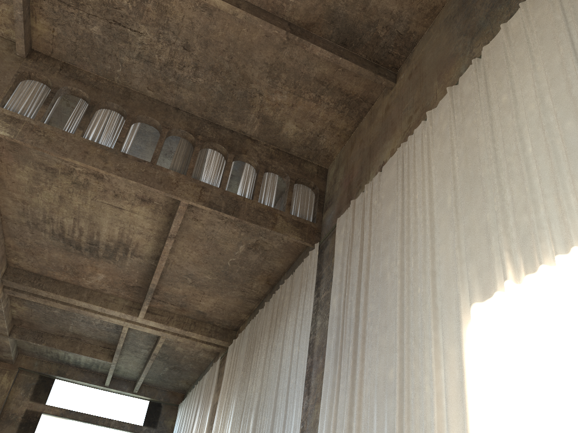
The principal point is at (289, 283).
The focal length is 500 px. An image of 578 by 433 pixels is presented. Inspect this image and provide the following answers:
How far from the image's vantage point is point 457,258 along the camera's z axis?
6.54 meters

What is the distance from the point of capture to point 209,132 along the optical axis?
13.0 m

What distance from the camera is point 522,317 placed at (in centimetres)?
522

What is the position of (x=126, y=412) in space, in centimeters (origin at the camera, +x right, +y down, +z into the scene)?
(-1700, 1353, 5178)

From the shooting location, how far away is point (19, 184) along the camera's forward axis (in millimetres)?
12888

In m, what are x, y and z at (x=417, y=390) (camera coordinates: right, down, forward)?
(1.69, 1.42, 6.53)

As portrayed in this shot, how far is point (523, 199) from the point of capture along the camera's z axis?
574 centimetres

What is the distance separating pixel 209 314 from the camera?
17.9 m

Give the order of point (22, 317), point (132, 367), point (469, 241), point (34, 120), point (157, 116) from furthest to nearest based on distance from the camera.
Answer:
point (132, 367)
point (22, 317)
point (157, 116)
point (34, 120)
point (469, 241)

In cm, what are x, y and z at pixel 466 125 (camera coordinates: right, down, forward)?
(266, -237, 743)

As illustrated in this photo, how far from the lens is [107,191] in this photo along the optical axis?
12708 millimetres

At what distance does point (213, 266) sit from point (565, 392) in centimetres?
1187

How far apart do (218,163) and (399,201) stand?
19.8 feet

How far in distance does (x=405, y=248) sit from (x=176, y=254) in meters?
8.63

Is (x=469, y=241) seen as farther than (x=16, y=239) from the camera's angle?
No

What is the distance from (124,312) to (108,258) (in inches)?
107

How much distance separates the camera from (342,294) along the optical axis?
9995 millimetres

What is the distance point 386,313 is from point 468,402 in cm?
260

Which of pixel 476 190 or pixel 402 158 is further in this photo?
pixel 402 158

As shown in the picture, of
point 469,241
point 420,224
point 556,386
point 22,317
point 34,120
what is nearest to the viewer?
point 556,386

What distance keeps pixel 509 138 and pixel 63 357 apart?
22652mm

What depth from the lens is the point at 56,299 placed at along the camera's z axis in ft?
56.3
